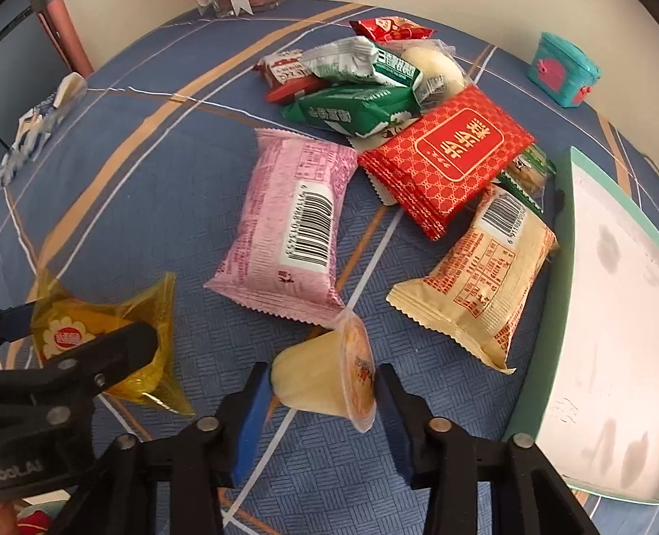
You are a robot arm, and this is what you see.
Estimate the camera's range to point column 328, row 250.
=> 0.118 metres
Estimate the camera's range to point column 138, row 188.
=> 0.170 metres
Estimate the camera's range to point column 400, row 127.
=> 0.149 metres
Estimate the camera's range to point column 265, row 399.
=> 0.093 metres
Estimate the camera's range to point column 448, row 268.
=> 0.108 metres
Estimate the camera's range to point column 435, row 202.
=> 0.130 metres
